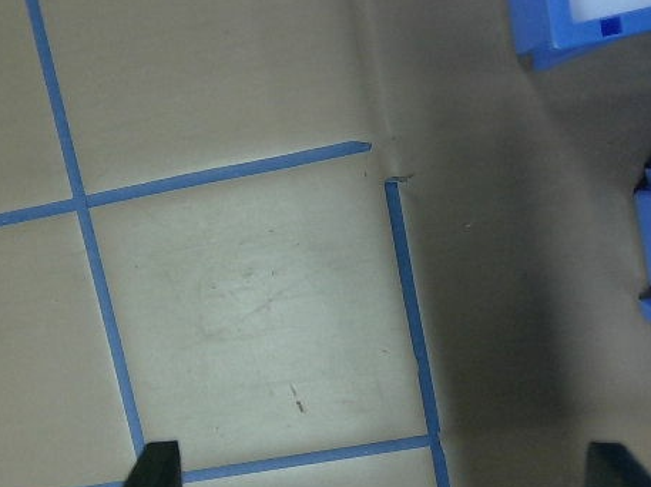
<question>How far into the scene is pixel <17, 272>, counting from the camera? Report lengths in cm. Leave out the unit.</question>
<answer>52.8</answer>
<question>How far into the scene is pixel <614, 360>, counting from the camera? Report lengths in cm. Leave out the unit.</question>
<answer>50.1</answer>
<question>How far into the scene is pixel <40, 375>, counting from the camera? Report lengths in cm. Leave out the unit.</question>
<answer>53.9</answer>
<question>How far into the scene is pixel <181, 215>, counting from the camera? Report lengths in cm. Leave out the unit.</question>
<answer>51.1</answer>
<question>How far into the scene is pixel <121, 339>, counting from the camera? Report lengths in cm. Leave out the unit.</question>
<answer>52.9</answer>
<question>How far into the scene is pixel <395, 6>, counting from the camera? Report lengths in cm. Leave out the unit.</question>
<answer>47.9</answer>
